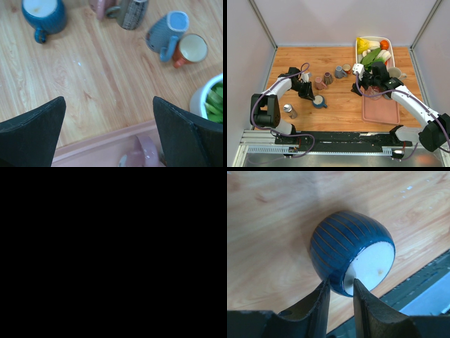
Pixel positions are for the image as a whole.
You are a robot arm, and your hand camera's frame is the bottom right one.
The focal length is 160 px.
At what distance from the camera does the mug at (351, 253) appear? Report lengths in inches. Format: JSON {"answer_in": 5.1}
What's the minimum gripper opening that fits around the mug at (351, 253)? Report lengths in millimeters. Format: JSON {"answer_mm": 75}
